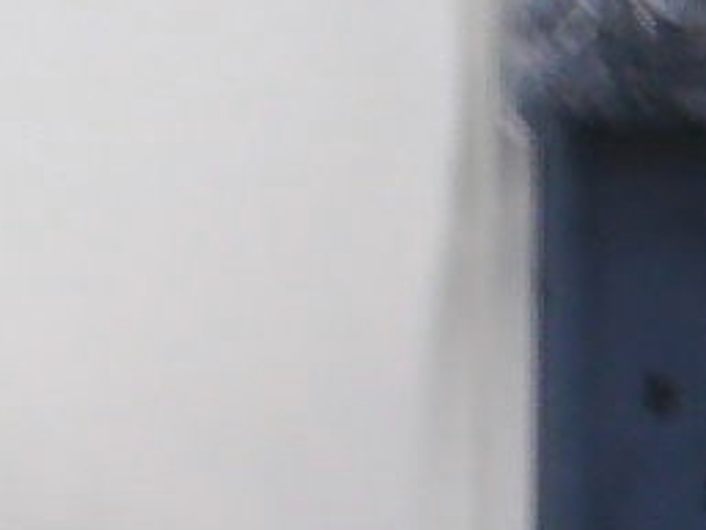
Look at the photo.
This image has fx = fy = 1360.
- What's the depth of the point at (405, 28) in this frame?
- The point at (405, 28) sits about 659 mm away.
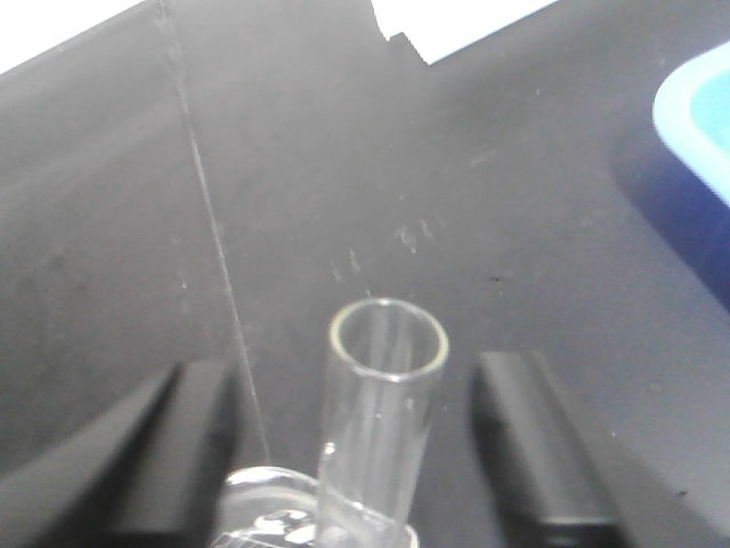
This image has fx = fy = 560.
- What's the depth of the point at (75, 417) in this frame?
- The point at (75, 417) sits about 297 mm away.
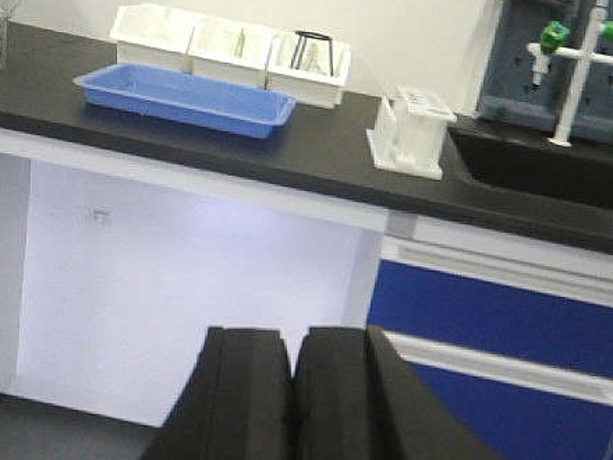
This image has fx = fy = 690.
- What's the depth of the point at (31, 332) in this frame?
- The point at (31, 332) sits about 1462 mm away.
